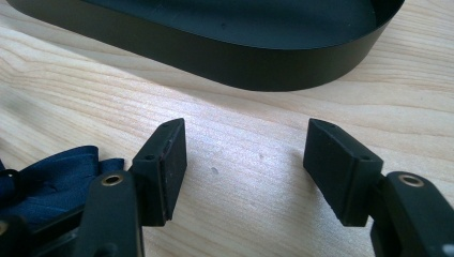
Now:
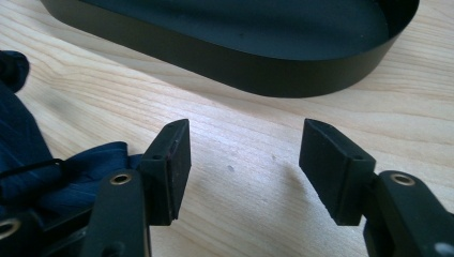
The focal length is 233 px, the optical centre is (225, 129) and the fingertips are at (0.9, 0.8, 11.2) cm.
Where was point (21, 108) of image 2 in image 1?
out of view
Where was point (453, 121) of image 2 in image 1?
[444, 111]
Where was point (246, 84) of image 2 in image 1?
[231, 77]
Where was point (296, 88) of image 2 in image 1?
[283, 81]
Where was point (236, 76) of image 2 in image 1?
[218, 69]
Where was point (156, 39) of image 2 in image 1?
[129, 30]
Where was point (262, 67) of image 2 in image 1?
[247, 59]
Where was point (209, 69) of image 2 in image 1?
[189, 62]
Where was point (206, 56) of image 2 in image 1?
[184, 47]
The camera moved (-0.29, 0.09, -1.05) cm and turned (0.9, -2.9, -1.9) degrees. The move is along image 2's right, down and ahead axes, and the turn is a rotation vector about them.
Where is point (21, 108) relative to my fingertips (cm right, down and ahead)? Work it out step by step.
Match in image 1: out of view, so can't triangulate
Depth by eye ~ 9.8 cm
Right of the camera = (x - centre x) * depth / focal length = (21 - 225) * 9.8 / 233 = -8.6 cm
Down from the camera = (y - centre y) * depth / focal length = (108 - 129) * 9.8 / 233 = -0.9 cm
Offset = (right, down, depth) - fingertips = (-8.6, -0.9, 9.8) - (0.9, 0.8, 11.2) = (-9.5, -1.7, -1.4) cm
Between the fingers? no
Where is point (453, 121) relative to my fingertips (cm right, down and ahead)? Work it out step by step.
Match in image 1: (444, 111)
Lens distortion: small
Without the rotation = (444, 111) rotated by (-0.9, 2.9, 1.9) degrees = (468, 122)
Disparity in x = 468 - 453 = 15 px
Pixels from centre = 468 - 225 = 243 px
Depth = (focal length * move right - pixels from centre * move ahead) / disparity = (233 * (-0.29) - 243 * (-1.05)) / 15 = (-67.57 - (-255.15)) / 15 = 187.58 / 15 = 12.5 cm
Right of the camera = (x - centre x) * depth / focal length = (453 - 225) * 12.5 / 233 = 12.2 cm
Down from the camera = (y - centre y) * depth / focal length = (121 - 129) * 12.5 / 233 = -0.4 cm
Offset = (right, down, depth) - fingertips = (12.2, -0.4, 12.5) - (0.9, 0.8, 11.2) = (11.3, -1.2, 1.3) cm
Between the fingers? no
